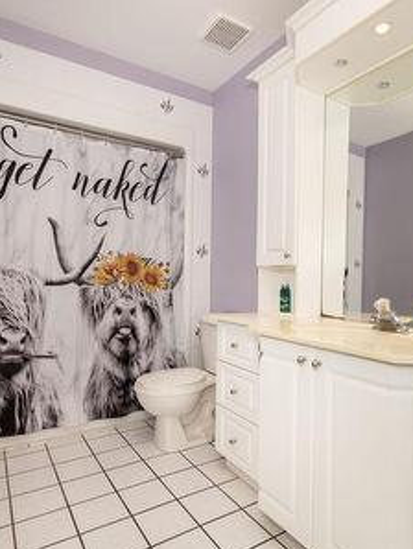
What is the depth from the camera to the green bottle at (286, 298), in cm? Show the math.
Edge pixels: (285, 283), (285, 313)
True size across the line of sight ~ 17.7 cm
Size in pixels = 313 - 283 = 30 px
Focal length ~ 350 px
Depth = focal length * true size / size in pixels = 350 * 17.7 / 30 = 206.5 cm
